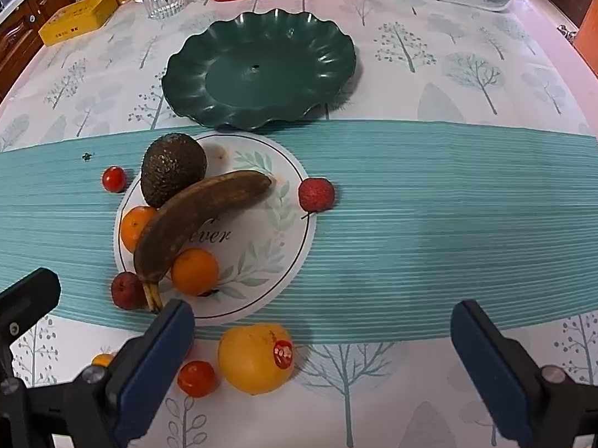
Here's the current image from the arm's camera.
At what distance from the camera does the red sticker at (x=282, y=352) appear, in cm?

20.8 cm.

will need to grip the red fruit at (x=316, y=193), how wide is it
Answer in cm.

3.1 cm.

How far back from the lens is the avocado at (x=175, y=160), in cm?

27.5 cm.

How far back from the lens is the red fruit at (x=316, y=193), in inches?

11.1 in.

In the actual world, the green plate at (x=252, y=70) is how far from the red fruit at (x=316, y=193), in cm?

21.2 cm.

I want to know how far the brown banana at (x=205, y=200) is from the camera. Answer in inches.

10.4 in.

